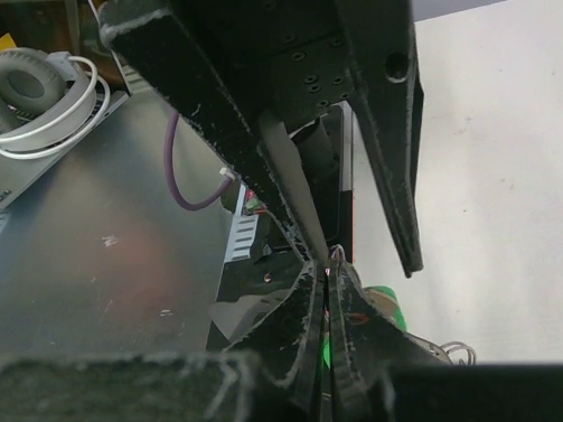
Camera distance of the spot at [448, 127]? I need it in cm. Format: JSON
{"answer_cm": 48.2}

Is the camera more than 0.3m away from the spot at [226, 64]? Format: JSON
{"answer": false}

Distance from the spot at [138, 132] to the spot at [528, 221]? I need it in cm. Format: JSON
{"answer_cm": 51.3}

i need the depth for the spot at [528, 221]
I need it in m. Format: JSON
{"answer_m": 0.378}

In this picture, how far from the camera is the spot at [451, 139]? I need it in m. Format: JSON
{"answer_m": 0.469}

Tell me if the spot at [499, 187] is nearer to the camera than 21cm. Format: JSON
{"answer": false}

